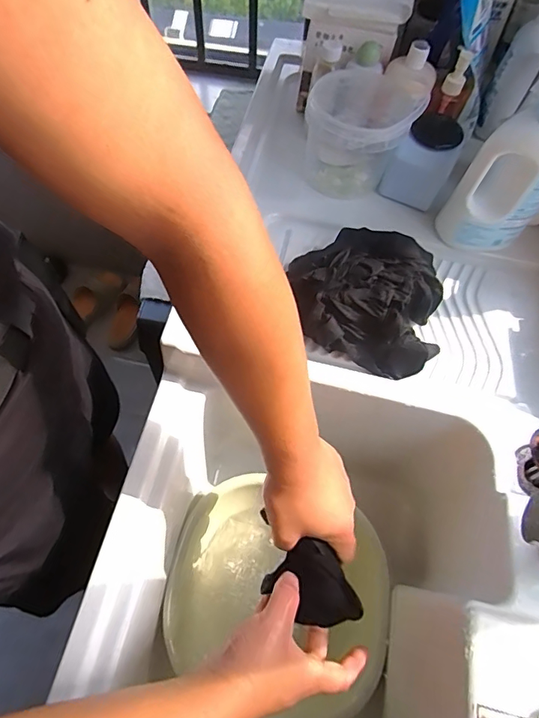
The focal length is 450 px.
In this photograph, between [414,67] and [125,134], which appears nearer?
[125,134]

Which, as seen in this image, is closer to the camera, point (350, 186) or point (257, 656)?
point (257, 656)

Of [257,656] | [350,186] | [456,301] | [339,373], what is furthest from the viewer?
[350,186]

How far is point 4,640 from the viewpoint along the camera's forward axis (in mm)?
1370

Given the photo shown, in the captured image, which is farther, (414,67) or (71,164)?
(414,67)

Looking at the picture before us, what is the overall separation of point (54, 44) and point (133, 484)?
1.486 ft

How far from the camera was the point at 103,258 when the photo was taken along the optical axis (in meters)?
1.72

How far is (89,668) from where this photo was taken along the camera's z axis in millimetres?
460

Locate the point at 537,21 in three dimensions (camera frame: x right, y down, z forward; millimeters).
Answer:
(399, -506, 665)

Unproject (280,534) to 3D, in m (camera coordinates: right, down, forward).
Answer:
(0.010, 0.174, 0.466)

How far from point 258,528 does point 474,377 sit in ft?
1.22

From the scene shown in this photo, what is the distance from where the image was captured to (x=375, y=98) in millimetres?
622

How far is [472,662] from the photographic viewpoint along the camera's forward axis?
1.342 feet

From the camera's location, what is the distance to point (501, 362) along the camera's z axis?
0.60 meters

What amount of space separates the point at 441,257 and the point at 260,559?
0.51 m

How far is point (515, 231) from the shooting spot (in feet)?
2.04

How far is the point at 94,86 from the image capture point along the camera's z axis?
200mm

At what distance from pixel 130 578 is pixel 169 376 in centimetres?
23.6

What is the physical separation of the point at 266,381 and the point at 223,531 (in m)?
0.42

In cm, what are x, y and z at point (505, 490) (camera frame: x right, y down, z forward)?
(24.4, 13.4, 49.4)

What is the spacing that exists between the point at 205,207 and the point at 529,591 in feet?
1.50

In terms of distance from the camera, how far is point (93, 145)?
21.5cm

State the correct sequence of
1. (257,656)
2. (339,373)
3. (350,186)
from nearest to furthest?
(257,656)
(339,373)
(350,186)
